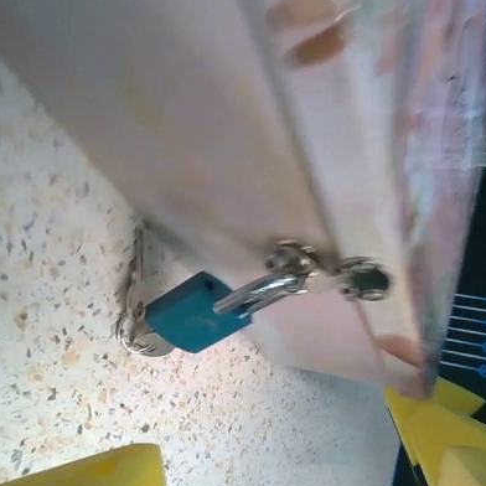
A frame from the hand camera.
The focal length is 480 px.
Toward which side of the photo does the padlock near (192, 313) have to be moved to sit in line with the gripper? Answer: right
In the photo, does the key near (135, 282) need to be moved right or left to come in line with the stationary gripper? Answer: right
